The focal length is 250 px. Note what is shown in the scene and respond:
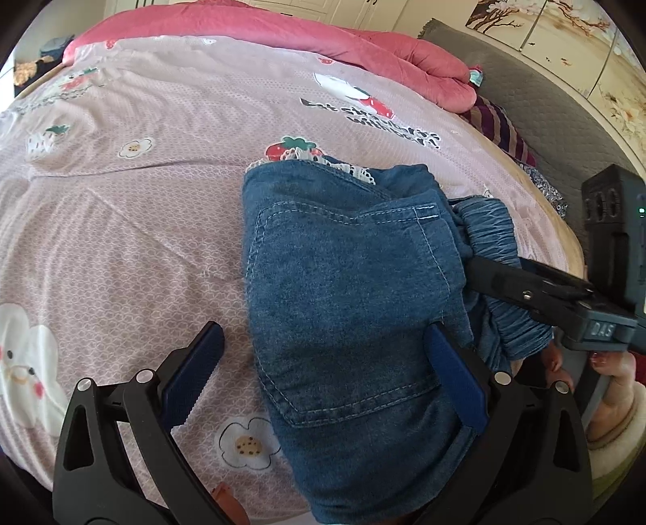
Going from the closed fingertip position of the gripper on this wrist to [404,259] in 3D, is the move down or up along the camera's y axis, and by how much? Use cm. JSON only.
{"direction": "up", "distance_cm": 3.4}

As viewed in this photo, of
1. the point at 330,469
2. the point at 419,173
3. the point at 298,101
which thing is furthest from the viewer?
the point at 298,101

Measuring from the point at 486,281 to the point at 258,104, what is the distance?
0.29 meters

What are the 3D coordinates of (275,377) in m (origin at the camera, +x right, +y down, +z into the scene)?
(-0.018, 0.047, 0.088)

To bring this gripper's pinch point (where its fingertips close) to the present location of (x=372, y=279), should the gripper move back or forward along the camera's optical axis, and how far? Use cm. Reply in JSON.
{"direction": "back", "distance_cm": 2.9}

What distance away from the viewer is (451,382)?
3.08 inches

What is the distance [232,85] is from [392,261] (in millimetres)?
330

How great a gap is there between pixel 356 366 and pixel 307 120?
0.27m

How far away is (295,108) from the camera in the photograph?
0.27 metres

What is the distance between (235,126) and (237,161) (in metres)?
0.07

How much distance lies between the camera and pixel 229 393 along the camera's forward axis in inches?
3.74

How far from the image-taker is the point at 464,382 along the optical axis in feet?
0.23

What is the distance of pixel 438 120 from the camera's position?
1.608ft

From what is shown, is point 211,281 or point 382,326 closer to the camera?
point 382,326

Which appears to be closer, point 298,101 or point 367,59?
point 298,101

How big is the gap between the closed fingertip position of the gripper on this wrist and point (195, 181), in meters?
0.13

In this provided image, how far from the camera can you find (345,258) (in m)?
0.10

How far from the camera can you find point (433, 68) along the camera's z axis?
0.80m

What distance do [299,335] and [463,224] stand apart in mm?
107

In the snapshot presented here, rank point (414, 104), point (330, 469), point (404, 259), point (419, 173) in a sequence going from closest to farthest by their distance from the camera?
point (330, 469), point (404, 259), point (419, 173), point (414, 104)

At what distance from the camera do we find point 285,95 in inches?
11.38

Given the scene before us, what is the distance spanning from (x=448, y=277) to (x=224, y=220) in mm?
132

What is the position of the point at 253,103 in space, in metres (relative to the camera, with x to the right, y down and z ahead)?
(-0.083, -0.185, 0.250)

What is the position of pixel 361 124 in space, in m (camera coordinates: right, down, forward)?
(0.053, -0.182, 0.304)

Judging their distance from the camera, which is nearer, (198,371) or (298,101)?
(198,371)

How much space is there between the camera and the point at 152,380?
0.06m

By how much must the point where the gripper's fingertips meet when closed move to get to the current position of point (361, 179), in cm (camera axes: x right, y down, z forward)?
(2.8, -9.0, 3.9)
